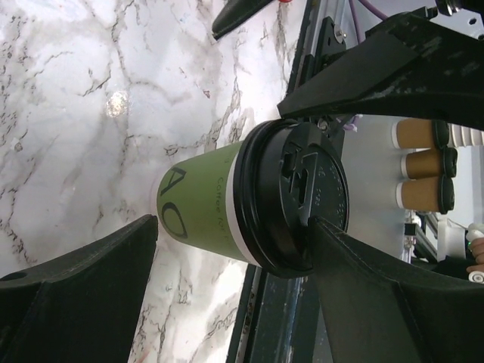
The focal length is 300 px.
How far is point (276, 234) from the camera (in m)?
0.14
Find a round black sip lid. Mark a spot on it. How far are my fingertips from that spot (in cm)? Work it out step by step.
Where the fingertips would meet: at (231, 222), depth ≈ 14.9 cm
Round black sip lid: at (290, 179), depth ≈ 14.6 cm
Ahead = object depth − fingertip depth = 14.6 − 14.9 = -0.3 cm
Right of the fingertips ≈ 2.9 cm
Down from the fingertips ≈ -2.1 cm
Straight-line distance = √(ahead² + right² + down²) = √((-0.3)² + 2.9² + (-2.1)²) = 3.6 cm
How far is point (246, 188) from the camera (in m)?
0.14
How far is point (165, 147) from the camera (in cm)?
23.7
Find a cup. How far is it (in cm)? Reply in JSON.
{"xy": [240, 200], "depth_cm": 13.8}
